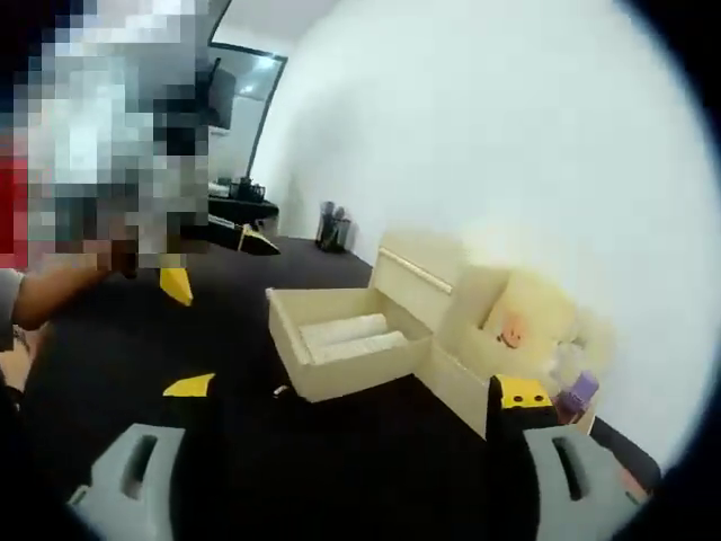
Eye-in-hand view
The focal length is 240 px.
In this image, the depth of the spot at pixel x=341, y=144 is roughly 80.2 centimeters.
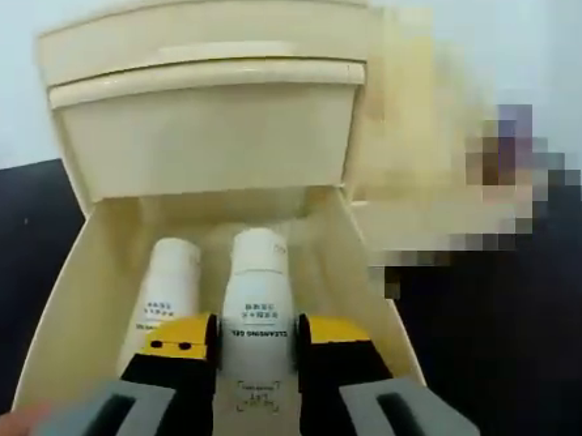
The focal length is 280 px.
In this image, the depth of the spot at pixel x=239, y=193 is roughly 13.2 centimeters.
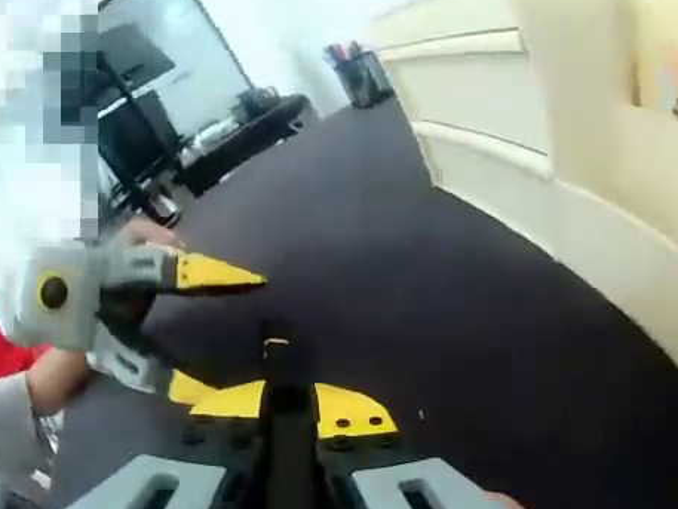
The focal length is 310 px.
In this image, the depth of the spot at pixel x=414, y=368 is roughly 14.7 centimeters.
